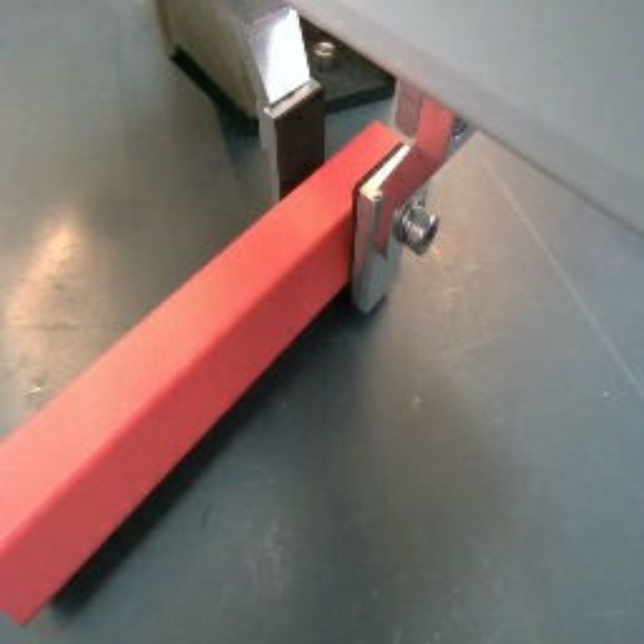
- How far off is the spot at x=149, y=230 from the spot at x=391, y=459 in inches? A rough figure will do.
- ~5 inches
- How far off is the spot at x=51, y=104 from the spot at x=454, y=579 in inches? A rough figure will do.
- ~9 inches
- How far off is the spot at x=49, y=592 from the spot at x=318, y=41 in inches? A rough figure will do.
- ~8 inches
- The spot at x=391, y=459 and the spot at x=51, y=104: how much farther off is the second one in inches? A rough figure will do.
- ~3 inches
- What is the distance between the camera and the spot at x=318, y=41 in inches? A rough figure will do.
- ~8 inches
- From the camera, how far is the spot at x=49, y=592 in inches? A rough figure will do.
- ~4 inches
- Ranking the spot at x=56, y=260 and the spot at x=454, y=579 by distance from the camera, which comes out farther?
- The spot at x=56, y=260
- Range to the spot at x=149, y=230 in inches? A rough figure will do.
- ~6 inches
